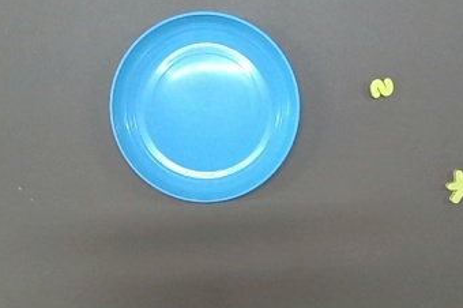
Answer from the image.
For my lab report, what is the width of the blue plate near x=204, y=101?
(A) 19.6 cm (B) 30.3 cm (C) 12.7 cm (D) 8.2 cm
(A) 19.6 cm
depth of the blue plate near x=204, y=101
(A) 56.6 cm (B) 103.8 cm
(A) 56.6 cm
